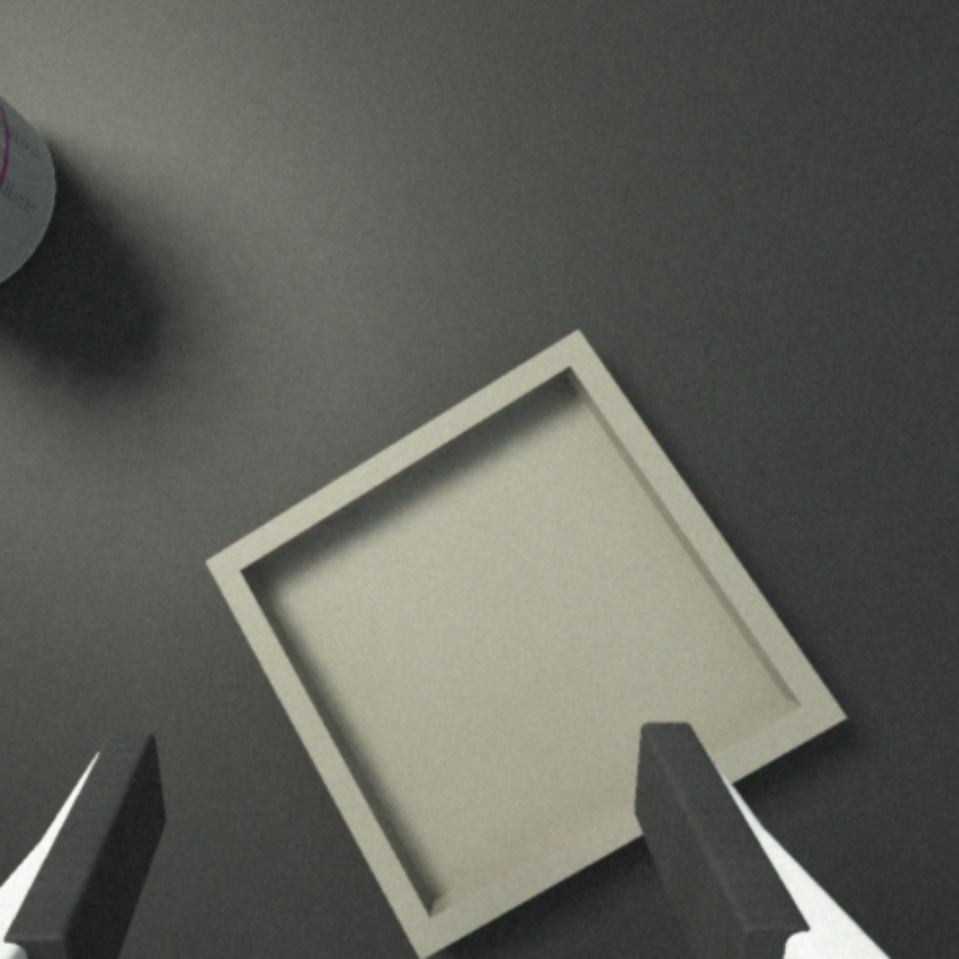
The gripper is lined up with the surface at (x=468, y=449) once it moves 2.4cm right and 2.1cm up.
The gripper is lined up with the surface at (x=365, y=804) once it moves 0.7cm left and 6.8cm down.
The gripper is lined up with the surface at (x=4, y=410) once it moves 13.4cm left and 2.5cm up.
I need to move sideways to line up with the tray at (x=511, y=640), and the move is 3.6cm right.
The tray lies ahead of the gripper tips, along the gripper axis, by 9.7cm.
